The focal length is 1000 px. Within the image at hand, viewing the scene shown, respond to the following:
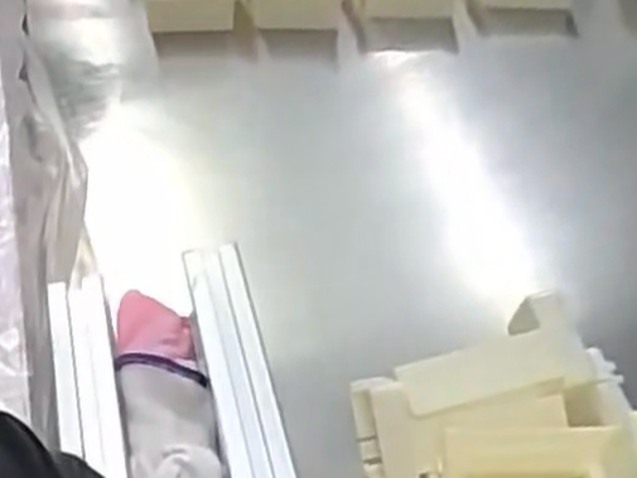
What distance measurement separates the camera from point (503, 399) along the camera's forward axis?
53.3cm

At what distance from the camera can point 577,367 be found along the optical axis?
53.8 centimetres

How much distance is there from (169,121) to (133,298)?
413 mm

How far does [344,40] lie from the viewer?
88.7 centimetres

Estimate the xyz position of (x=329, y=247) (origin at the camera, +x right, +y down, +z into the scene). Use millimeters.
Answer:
(9, 9, 1128)

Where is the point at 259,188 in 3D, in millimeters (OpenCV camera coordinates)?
(-66, -54, 1057)

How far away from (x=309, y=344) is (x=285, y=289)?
85mm

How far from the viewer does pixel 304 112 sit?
0.96 meters

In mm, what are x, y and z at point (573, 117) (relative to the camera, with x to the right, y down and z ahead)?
(251, -123, 1034)

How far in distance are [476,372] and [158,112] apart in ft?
1.73

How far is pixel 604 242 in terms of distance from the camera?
4.012ft

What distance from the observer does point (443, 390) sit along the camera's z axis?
53.4 centimetres

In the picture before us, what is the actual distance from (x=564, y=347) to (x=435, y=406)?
73 millimetres

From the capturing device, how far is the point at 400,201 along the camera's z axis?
1.09 meters

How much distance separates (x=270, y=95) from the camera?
3.057 ft

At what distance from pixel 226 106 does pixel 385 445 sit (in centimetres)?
49.6

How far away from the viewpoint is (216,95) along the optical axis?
3.068 feet

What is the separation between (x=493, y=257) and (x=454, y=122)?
9.02 inches
